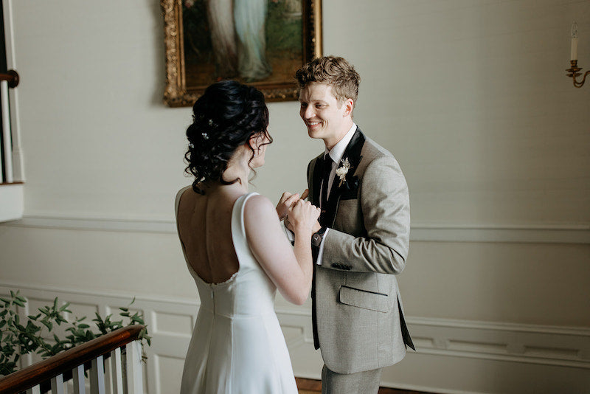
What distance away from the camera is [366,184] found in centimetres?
192

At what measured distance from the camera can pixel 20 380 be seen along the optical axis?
1683 millimetres

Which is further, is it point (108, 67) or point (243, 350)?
point (108, 67)

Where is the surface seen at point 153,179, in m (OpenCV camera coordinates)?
(-1.12, -0.14, 4.08)

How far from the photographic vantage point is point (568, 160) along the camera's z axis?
9.87ft

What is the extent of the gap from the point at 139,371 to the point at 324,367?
839 millimetres

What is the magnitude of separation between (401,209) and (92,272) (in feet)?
10.8

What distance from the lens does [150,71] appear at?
404 centimetres

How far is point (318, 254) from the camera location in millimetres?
1957

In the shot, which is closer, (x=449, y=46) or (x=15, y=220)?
(x=449, y=46)

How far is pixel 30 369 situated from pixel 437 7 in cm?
287

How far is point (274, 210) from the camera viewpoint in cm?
159

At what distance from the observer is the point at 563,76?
2.98 meters

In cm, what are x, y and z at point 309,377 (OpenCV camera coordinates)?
(10, 126, 364)

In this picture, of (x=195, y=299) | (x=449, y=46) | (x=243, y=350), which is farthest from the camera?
(x=195, y=299)

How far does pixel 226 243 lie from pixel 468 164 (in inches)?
81.5

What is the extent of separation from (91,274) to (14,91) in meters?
1.73

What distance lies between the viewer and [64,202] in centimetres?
446

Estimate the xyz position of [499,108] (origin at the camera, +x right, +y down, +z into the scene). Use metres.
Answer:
(1.23, -0.53, 3.11)

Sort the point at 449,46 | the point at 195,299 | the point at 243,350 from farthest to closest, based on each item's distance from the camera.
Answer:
the point at 195,299 > the point at 449,46 > the point at 243,350

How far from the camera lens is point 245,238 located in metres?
1.58

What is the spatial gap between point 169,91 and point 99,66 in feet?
2.41
